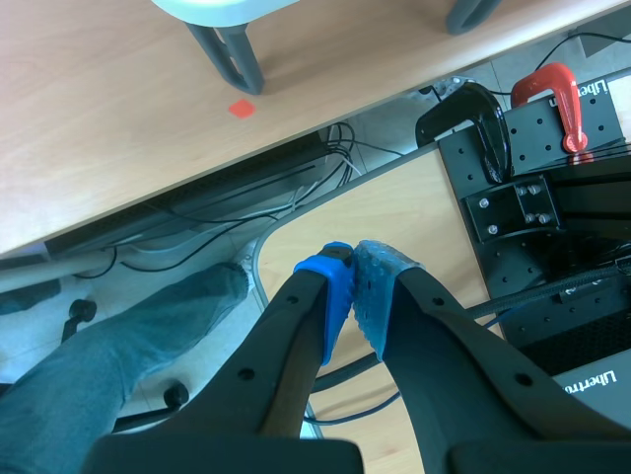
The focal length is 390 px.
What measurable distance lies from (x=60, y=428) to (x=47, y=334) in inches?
27.17

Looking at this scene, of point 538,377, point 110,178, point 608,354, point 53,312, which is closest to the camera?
point 538,377

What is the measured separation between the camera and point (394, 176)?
1.410 ft

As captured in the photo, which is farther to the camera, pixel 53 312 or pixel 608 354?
pixel 53 312

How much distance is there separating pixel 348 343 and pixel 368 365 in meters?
0.034

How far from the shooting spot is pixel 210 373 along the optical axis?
119.5cm

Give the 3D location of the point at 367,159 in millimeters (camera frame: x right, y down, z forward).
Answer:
(131, -230, 1043)

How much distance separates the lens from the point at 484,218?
417mm

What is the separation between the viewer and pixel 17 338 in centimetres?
117.6

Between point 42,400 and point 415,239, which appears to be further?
point 42,400

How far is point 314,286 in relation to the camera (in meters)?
0.099

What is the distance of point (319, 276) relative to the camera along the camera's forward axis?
0.344 feet

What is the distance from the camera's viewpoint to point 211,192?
606 mm

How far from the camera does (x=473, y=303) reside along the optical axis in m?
0.442

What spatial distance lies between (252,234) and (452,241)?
30.95 inches

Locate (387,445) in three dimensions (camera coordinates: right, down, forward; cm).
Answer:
(8.3, 23.9, 45.9)

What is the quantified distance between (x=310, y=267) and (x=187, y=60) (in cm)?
41.1

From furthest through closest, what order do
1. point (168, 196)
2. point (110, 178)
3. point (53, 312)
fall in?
point (53, 312), point (168, 196), point (110, 178)

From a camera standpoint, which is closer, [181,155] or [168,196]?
[181,155]

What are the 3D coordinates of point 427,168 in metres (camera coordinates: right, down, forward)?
(0.121, -0.085, 0.429)

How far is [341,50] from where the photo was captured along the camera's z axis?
0.430 metres

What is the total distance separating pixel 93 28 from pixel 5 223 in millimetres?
244

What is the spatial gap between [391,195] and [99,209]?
33.7 centimetres
